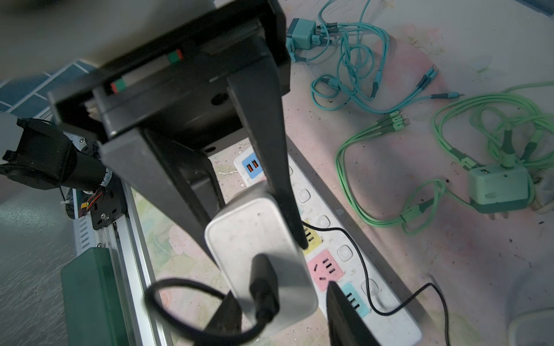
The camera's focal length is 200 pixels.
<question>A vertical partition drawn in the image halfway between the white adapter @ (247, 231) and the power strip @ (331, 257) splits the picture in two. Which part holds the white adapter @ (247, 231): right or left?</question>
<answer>left</answer>
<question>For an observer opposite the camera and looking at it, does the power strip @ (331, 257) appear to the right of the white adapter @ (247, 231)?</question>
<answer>no</answer>
